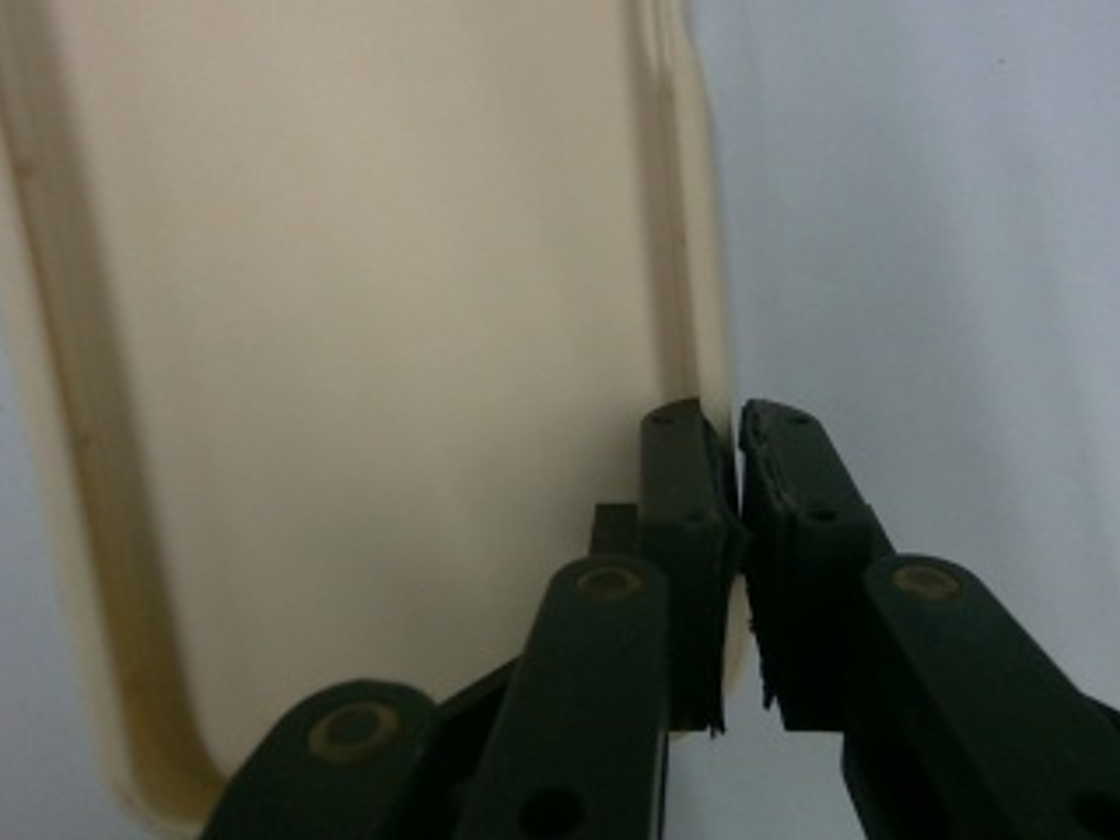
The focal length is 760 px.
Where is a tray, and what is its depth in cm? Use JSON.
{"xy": [344, 211], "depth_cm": 8.5}
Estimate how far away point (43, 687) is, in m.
0.092
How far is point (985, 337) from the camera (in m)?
0.122
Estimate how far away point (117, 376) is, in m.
0.082
